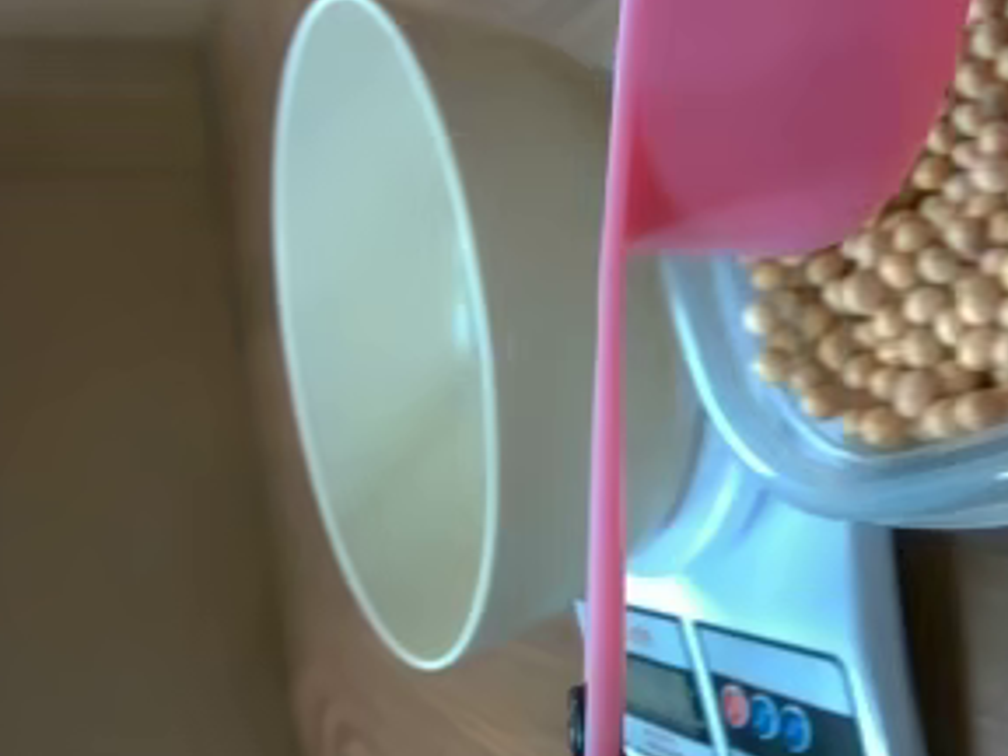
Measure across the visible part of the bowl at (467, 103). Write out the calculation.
Actual size ≈ 15.8 cm
Edges: (413, 662), (447, 19)
Apparent size = √((447 − 413)² + (662 − 19)²) = 644 px
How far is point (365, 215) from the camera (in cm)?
35.1
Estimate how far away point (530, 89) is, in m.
0.242
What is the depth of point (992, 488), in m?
0.152
